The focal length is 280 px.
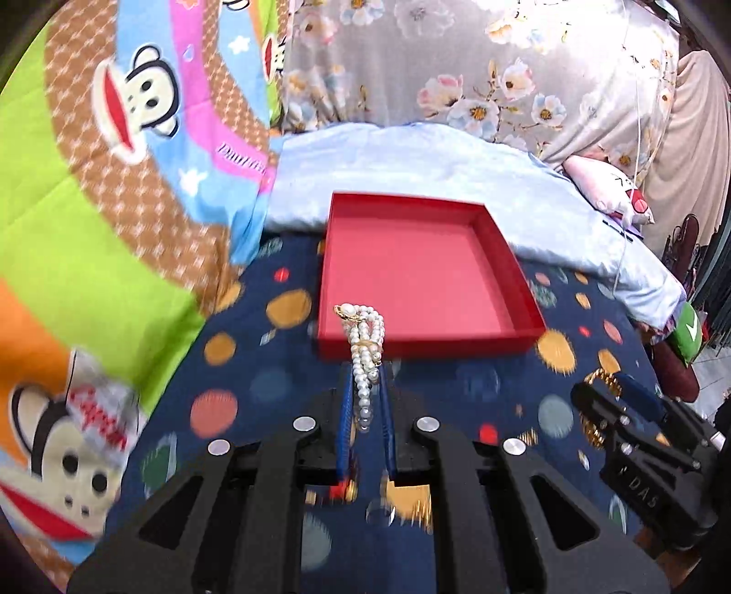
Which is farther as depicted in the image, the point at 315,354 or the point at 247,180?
the point at 247,180

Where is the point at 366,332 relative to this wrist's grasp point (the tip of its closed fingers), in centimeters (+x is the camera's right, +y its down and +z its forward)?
(0.1, -1.8, 0.1)

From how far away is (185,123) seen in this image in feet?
1.18

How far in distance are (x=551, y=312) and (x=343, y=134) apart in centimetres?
88.7

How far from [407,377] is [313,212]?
11.94 inches

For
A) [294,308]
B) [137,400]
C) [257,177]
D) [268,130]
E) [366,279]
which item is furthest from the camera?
[268,130]

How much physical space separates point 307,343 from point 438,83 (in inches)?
43.43

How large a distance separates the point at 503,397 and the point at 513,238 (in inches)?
12.14

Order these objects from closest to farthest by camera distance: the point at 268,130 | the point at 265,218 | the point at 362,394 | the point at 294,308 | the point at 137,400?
the point at 362,394 → the point at 137,400 → the point at 294,308 → the point at 265,218 → the point at 268,130

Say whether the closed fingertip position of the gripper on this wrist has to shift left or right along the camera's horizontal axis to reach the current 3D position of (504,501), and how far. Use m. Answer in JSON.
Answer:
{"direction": "right", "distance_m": 0.032}

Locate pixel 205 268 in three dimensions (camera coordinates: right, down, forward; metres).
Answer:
(-0.208, -0.036, 0.322)

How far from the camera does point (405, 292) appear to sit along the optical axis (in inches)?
13.53

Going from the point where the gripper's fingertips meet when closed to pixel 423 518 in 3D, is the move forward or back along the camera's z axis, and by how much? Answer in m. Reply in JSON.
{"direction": "forward", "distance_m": 0.036}

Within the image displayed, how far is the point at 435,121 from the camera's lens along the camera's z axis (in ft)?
3.25

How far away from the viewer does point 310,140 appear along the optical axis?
80.3 centimetres

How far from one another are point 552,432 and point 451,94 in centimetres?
116.4

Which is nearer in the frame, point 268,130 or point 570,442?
point 570,442

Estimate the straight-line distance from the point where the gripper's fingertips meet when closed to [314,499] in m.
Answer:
0.14

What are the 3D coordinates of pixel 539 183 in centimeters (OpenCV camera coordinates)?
(63.3, -41.2, 82.1)

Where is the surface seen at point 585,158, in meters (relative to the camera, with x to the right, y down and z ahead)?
(0.973, -0.612, 0.838)

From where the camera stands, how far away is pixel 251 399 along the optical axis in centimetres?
23.5

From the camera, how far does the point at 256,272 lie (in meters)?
0.38

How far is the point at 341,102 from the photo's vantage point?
949mm

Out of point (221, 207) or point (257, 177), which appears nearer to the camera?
point (221, 207)

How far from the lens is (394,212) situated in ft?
1.38

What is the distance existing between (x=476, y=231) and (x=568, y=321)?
0.688 ft

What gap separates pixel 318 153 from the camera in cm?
71.0
